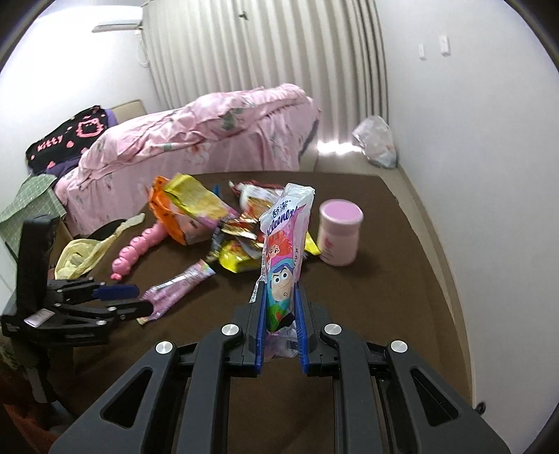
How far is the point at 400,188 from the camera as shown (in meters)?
1.316

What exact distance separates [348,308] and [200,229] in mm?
219

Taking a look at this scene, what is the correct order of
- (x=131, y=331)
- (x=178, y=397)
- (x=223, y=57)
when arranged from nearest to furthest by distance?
(x=178, y=397) → (x=131, y=331) → (x=223, y=57)

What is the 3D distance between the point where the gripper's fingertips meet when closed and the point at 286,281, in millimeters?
21

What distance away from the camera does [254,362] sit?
6.4 cm

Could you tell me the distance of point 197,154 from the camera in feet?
1.892

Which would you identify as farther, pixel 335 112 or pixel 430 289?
pixel 335 112

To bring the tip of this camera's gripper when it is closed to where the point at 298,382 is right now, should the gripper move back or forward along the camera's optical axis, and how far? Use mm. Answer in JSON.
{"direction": "forward", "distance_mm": 26}

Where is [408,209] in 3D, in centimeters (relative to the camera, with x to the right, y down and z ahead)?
(77.3, -15.4, 113.2)

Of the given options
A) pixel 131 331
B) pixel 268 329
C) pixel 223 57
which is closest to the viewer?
pixel 268 329

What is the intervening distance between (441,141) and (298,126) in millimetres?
721

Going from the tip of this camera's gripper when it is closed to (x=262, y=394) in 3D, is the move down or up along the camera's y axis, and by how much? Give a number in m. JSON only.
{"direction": "down", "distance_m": 0.100}

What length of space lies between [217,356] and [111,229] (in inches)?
23.12

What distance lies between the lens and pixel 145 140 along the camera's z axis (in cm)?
63.7

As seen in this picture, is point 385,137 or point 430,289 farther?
point 385,137

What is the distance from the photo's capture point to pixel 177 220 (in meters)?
0.280

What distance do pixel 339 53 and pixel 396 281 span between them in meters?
2.256

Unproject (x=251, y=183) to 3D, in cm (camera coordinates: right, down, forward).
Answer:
(-5.2, -9.4, 38.8)

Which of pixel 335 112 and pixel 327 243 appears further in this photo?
pixel 335 112

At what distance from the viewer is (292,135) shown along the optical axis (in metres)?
0.822

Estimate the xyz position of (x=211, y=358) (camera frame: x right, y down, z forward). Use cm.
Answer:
(-2.3, 4.2, 6.2)

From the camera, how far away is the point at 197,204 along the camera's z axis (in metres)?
0.294

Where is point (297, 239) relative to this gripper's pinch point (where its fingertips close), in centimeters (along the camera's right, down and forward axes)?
(0.8, -3.4, -0.7)

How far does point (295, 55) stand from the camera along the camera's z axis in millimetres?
1609

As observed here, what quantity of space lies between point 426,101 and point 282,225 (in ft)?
4.247

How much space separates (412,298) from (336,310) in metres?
0.095

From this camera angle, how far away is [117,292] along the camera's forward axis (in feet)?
0.638
